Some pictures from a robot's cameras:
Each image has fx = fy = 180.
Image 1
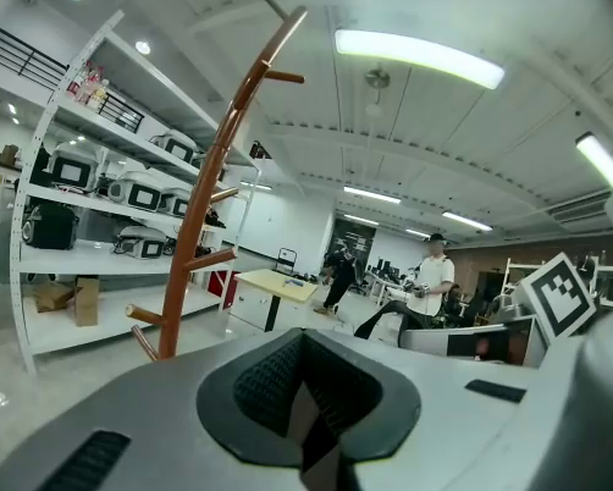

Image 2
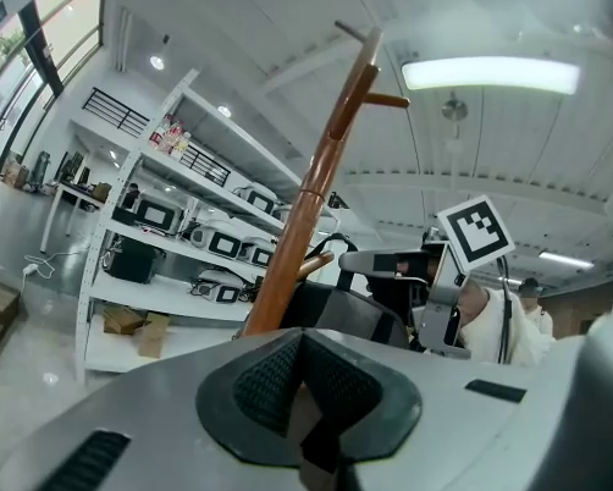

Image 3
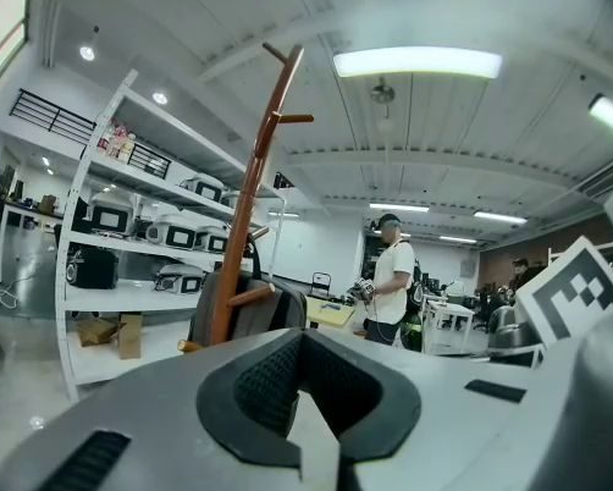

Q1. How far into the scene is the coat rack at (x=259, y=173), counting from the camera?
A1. Approximately 0.32 metres.

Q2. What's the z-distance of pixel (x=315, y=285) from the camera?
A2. Approximately 5.03 metres.

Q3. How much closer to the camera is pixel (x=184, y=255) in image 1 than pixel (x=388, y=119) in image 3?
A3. 1.29 metres.

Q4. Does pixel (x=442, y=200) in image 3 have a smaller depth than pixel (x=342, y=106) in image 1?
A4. No.

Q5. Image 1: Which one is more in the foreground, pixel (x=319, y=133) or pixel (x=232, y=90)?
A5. Pixel (x=232, y=90).

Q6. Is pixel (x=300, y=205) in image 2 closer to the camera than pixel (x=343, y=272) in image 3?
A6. Yes.

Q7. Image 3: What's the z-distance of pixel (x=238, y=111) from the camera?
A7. Approximately 1.96 metres.

